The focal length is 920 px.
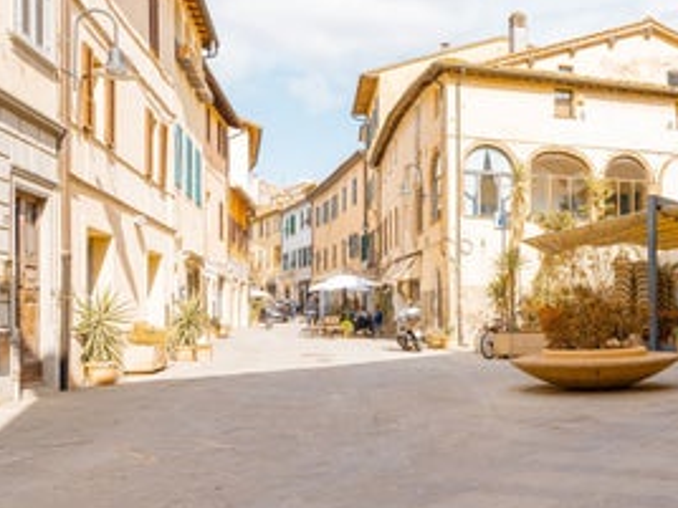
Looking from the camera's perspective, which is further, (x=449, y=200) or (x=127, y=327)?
(x=449, y=200)

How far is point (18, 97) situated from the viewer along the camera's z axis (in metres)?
11.3

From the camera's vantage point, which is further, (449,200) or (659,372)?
(449,200)

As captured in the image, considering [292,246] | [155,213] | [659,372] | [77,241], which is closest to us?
[659,372]

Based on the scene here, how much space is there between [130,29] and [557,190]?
1312cm

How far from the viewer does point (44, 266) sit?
12.6m

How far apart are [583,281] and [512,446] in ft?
32.6

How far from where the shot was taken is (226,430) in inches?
309

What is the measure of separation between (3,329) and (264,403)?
3.12 metres

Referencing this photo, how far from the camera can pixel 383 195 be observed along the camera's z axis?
35.6 metres

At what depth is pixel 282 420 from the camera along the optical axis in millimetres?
8360

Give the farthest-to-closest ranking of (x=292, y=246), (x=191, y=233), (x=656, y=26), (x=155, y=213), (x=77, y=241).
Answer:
1. (x=292, y=246)
2. (x=656, y=26)
3. (x=191, y=233)
4. (x=155, y=213)
5. (x=77, y=241)

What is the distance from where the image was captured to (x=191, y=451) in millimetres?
6863

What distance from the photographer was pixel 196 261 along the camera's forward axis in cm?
2479

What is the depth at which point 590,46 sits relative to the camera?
2722 centimetres

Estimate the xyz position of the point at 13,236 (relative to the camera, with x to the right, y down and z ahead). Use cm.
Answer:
(-354, -17, 1147)

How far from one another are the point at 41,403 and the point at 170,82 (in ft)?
35.3

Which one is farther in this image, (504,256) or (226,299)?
(226,299)

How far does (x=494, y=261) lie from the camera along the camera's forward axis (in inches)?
943

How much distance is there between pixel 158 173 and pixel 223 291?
44.9 feet

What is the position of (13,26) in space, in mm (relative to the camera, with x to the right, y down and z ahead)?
(-3424, -2475, 11238)

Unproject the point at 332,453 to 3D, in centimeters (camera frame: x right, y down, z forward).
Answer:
(-1, 140, 648)

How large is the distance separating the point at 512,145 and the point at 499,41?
716cm
